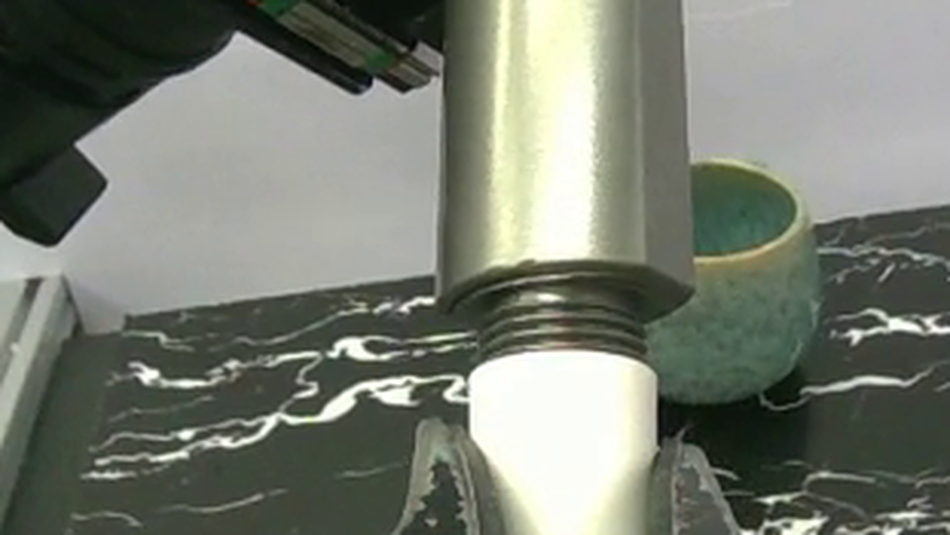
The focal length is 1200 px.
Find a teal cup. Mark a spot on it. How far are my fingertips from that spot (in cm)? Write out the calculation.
Where the fingertips would meet: pixel (596, 463), depth ≈ 14.9 cm
Teal cup: pixel (737, 337), depth ≈ 51.8 cm
Forward = object depth − fingertip depth = 51.8 − 14.9 = 36.9 cm
Right of the fingertips ≈ 5.7 cm
Down from the fingertips ≈ -0.6 cm
Straight-line distance = √(forward² + right² + down²) = √(36.9² + 5.7² + (-0.6)²) = 37.3 cm
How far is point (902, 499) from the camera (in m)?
0.499
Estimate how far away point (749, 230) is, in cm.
57.3
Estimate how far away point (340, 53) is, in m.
0.209
